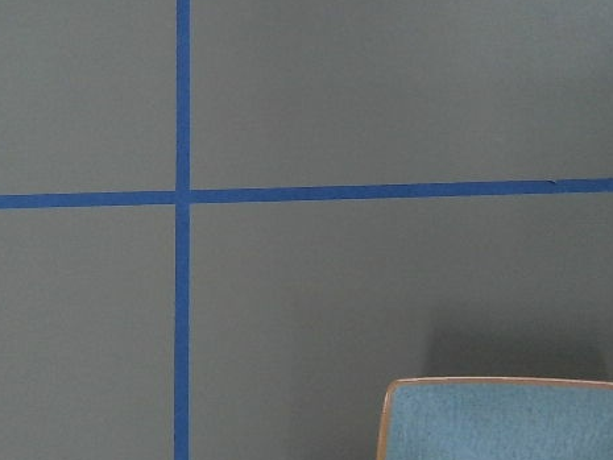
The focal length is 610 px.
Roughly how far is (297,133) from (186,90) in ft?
0.294

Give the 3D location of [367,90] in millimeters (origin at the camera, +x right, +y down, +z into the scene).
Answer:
(45, -105, 461)

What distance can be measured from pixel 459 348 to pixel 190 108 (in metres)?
0.260

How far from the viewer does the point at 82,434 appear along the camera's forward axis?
41.2cm

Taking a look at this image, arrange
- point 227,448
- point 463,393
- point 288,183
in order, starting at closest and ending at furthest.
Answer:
point 463,393 → point 227,448 → point 288,183

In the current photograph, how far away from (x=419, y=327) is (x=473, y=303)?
0.138 ft

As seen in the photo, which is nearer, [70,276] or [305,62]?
[70,276]

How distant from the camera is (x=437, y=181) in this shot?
0.451m

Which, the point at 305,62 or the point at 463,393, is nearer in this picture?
the point at 463,393

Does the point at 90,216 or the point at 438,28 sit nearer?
the point at 90,216

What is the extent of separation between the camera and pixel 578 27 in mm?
475

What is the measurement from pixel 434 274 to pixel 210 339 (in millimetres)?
165

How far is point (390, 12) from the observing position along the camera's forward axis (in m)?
0.472

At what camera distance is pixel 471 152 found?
456mm

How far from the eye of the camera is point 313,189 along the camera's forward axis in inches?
17.58

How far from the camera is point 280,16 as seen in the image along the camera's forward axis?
1.535ft

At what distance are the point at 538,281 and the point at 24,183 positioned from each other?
37.7 cm

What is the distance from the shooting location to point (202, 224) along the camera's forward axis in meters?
0.439

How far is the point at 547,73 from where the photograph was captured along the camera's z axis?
1.535ft

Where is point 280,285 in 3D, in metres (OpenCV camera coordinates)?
(-0.019, 0.039, 0.434)

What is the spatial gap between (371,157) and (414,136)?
1.43 inches

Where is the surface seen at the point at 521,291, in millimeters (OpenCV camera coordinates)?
(152, 44, 440)

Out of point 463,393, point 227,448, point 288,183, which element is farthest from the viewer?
point 288,183
